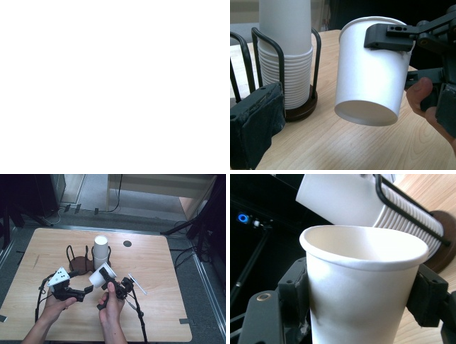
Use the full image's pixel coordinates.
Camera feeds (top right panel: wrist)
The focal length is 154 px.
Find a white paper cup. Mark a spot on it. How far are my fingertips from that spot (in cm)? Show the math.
Where the fingertips would meet: at (357, 95), depth: about 11.4 cm
White paper cup: at (371, 77), depth: about 11.9 cm
Forward = object depth - fingertip depth = 11.9 - 11.4 = 0.5 cm
Right of the fingertips: about 1.1 cm
Down from the fingertips: about -1.3 cm
Distance = sqrt(forward^2 + right^2 + down^2) = sqrt(0.5^2 + 1.1^2 + (-1.3)^2) = 1.8 cm
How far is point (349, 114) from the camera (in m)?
0.141
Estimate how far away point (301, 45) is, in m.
0.202
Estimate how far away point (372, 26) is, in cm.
12.7
